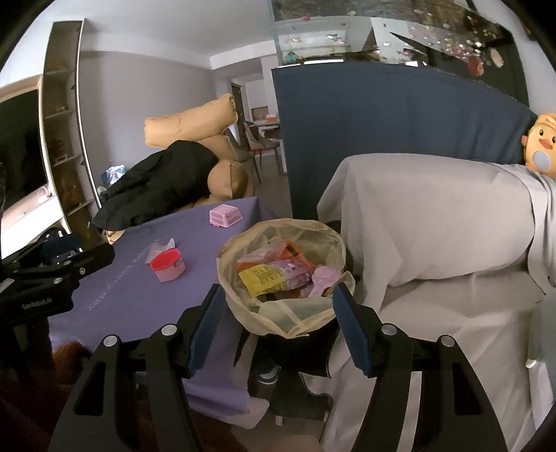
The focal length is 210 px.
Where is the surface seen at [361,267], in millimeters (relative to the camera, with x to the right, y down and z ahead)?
(137, 54, 332)

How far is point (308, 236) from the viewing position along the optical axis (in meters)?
0.452

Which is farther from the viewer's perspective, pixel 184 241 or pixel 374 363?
pixel 184 241

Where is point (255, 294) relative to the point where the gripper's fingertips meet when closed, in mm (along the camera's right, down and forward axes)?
(-35, 55, 191)

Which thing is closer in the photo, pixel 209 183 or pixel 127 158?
pixel 209 183

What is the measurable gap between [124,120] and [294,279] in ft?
9.627

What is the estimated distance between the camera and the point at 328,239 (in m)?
0.433

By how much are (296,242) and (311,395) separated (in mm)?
332

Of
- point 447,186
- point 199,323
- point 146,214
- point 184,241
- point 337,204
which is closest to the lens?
point 199,323

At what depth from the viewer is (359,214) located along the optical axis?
0.328m

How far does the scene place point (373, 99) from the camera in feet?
1.447

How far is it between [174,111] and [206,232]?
3396 mm

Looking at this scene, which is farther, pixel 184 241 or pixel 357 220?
pixel 184 241

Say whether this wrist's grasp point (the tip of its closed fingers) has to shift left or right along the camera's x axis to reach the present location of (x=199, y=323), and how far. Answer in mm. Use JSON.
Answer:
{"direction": "left", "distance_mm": 36}

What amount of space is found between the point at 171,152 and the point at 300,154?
2.579ft

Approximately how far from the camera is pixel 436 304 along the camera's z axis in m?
0.279

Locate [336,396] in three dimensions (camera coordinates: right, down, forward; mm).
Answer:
(88, 243, 248)

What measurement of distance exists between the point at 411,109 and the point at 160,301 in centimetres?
72.4

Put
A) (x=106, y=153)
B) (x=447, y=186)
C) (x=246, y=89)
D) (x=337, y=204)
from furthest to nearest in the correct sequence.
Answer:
(x=246, y=89)
(x=106, y=153)
(x=337, y=204)
(x=447, y=186)

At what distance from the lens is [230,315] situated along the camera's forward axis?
0.321 metres

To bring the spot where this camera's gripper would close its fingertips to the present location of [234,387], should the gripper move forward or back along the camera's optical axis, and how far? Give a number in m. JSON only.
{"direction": "forward", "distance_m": 0.084}

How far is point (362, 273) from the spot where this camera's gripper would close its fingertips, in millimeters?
214

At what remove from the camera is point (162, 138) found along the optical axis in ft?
3.782

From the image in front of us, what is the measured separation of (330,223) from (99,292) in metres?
0.656

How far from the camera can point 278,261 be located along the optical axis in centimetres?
38.4

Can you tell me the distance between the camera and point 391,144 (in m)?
0.489

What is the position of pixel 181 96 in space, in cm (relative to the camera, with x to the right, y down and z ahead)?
(-167.6, -237.7, 288.9)
